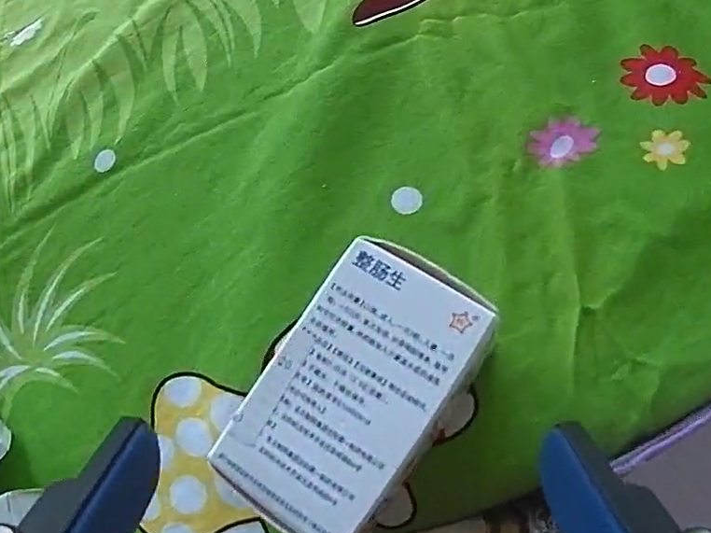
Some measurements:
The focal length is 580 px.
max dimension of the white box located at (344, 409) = 7.0 centimetres.
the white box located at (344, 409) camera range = 12.6 centimetres.
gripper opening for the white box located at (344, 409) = 4.1 centimetres.
